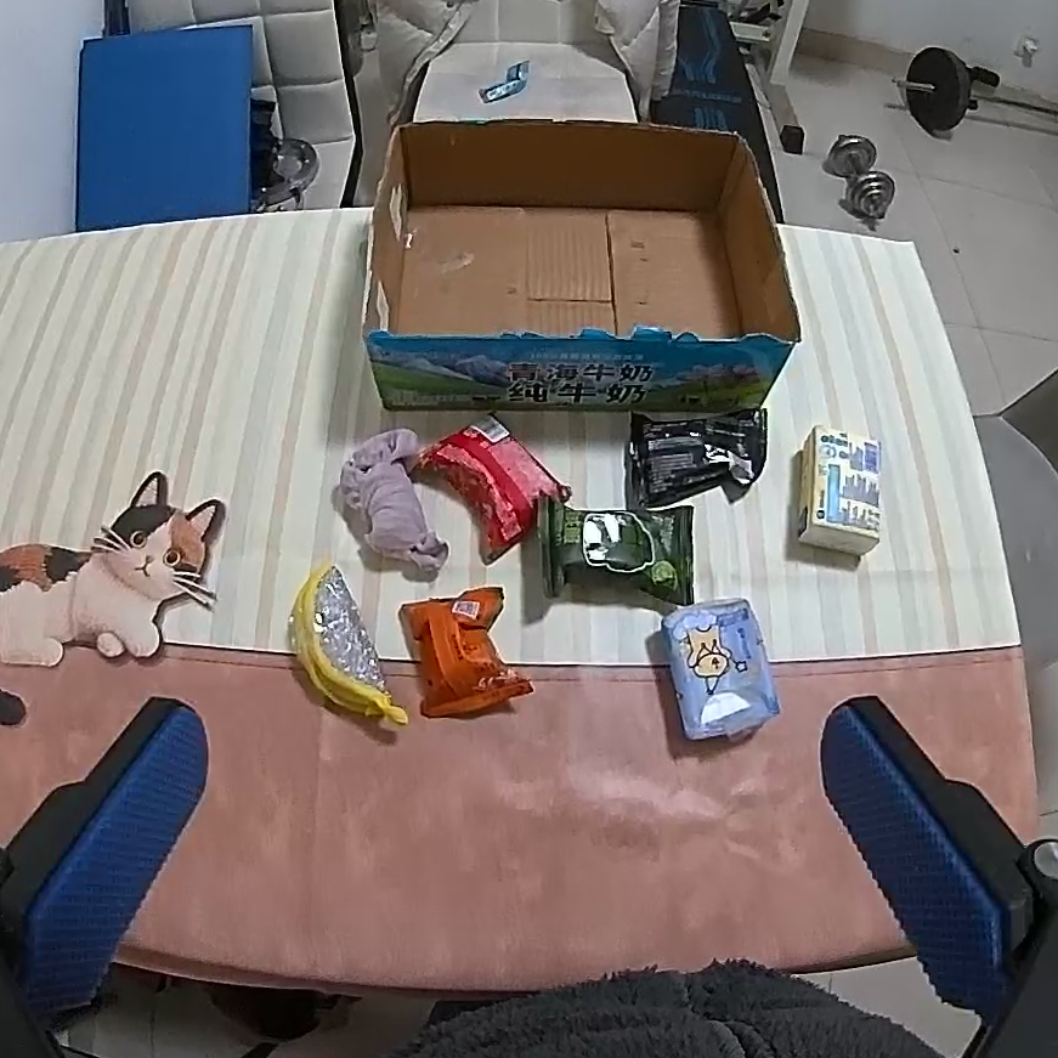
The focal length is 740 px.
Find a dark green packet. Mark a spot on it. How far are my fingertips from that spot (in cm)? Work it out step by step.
Where the fingertips would meet: pixel (510, 669), depth ~ 13.1 cm
Dark green packet: pixel (616, 552), depth ~ 54.1 cm
Forward = object depth - fingertip depth = 54.1 - 13.1 = 41.0 cm
Right of the fingertips ~ 7.8 cm
Down from the fingertips ~ 2.1 cm
Straight-line distance = sqrt(forward**2 + right**2 + down**2) = sqrt(41.0**2 + 7.8**2 + 2.1**2) = 41.8 cm
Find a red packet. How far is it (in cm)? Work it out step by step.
Position in the image: (494, 486)
Edge pixels: (457, 431), (531, 530)
Span in the image = sqrt((531 - 457)**2 + (530 - 431)**2) = 124 px
Real span ~ 10.0 cm
Distance from the camera = focal length * real span / span in the image = 740 * 10.0 / 124 = 59.7 cm
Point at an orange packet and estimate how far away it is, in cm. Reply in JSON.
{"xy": [462, 650], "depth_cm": 50.7}
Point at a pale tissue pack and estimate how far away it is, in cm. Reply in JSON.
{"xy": [843, 492], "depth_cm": 56.7}
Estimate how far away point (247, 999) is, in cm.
86.7
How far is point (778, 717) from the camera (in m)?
0.53
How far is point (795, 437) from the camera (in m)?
0.63
